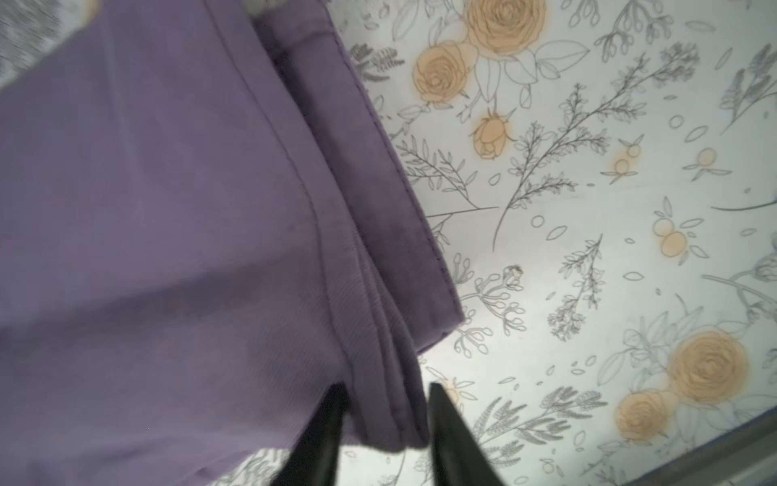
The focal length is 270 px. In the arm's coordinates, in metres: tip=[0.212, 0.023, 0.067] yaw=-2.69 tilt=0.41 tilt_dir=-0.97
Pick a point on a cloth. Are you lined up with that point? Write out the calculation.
Cloth: pixel (168, 252)
Going straight down, the gripper lands at: (393, 334)
Gap right in the image ≈ -0.094 m
Gap up in the image ≈ 0.044 m
Image right, in the arm's axes = (cos(yaw), sin(yaw)) = (cos(-2.69), sin(-2.69)) = (-0.900, -0.436)
Image up, in the arm's axes = (-sin(yaw), cos(yaw)) = (0.436, -0.900)
Move = gap right × image right + gap up × image up = -0.094 × (-0.900, -0.436) + 0.044 × (0.436, -0.900) = (0.104, 0.001) m
Goal = tip + move = (0.212, 0.023) + (0.104, 0.001) = (0.316, 0.024) m
Distance to move = √(0.104² + 0.001²) = 0.104 m
Lined up (within 0.02 m)? 0.104 ≥ 0.02, so no
